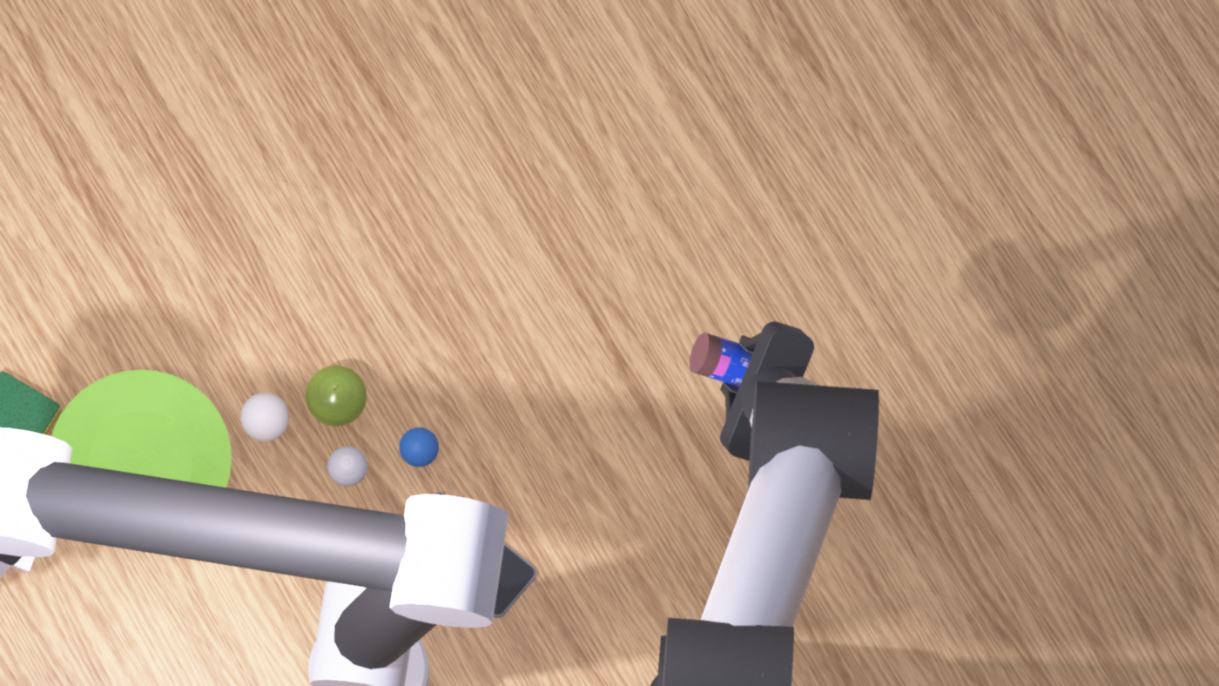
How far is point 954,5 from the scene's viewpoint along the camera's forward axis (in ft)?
18.764

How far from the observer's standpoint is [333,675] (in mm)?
5292

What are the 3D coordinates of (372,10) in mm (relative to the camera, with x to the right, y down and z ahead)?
(-260, -365, 5707)

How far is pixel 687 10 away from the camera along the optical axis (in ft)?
18.743

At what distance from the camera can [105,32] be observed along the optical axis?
5.696 metres

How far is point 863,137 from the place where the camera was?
18.639 ft

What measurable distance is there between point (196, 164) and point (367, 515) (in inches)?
34.56

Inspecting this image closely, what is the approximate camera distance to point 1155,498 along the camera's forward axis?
5.589 meters

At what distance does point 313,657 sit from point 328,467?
20.7 centimetres

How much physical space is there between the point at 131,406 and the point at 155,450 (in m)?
0.054

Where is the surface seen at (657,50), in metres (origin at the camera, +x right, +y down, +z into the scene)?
(0.053, -0.321, 5.702)

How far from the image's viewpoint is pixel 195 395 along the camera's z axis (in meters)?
5.583

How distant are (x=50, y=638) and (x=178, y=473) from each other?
22.4cm

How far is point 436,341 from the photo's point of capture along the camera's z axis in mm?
5618

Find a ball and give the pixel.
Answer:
(347, 466)
